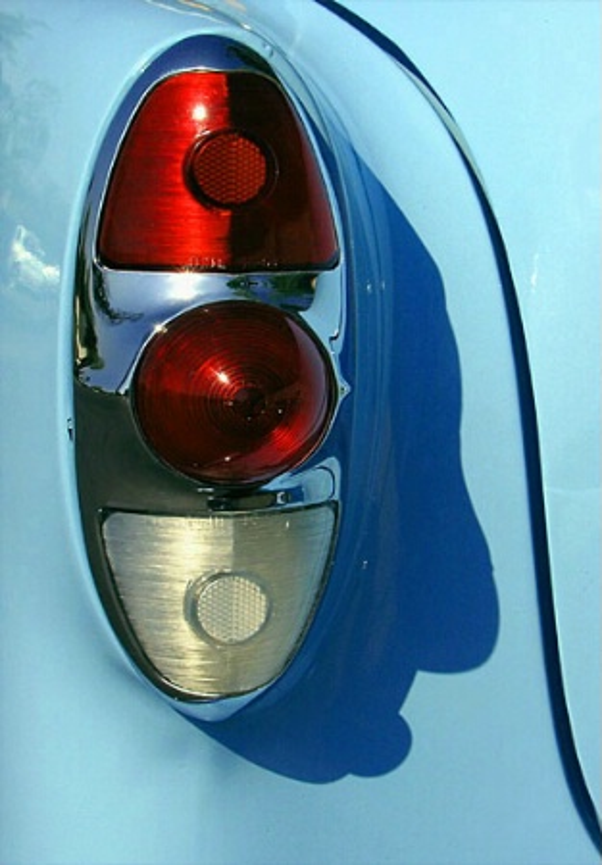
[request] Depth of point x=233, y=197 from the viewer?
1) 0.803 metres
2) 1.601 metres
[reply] 1
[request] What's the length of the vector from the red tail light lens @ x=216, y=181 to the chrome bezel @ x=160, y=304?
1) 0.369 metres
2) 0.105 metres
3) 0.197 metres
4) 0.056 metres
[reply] 4
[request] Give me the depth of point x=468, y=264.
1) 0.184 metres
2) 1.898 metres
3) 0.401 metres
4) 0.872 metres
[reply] 4
